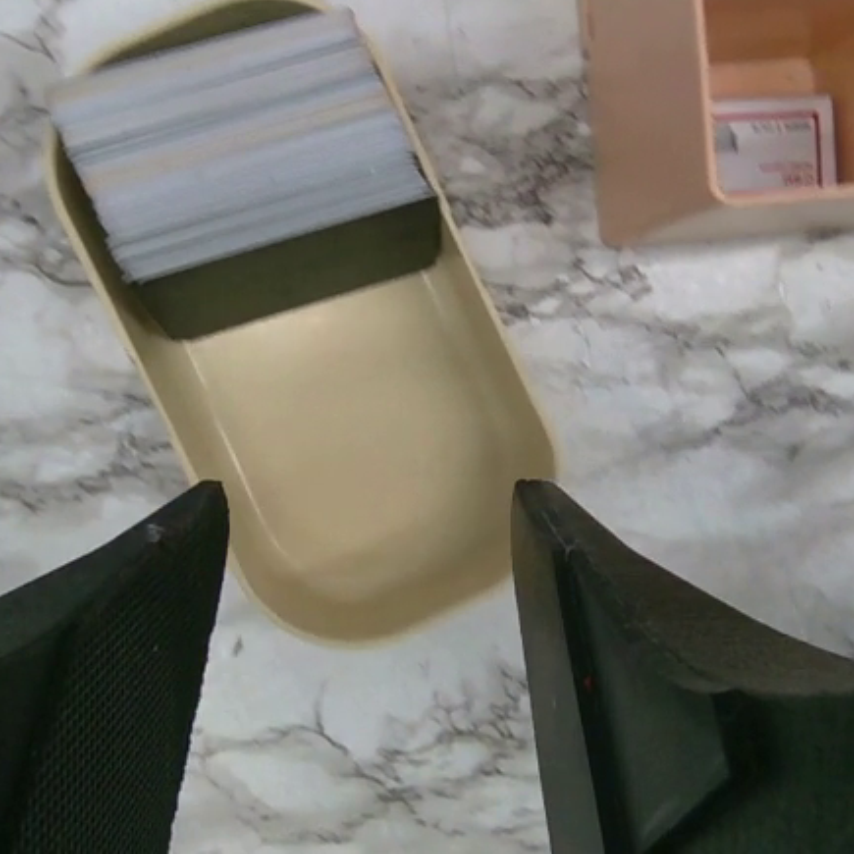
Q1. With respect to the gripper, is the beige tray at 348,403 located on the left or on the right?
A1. left

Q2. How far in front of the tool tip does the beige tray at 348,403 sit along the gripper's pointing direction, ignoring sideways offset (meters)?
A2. 0.098 m

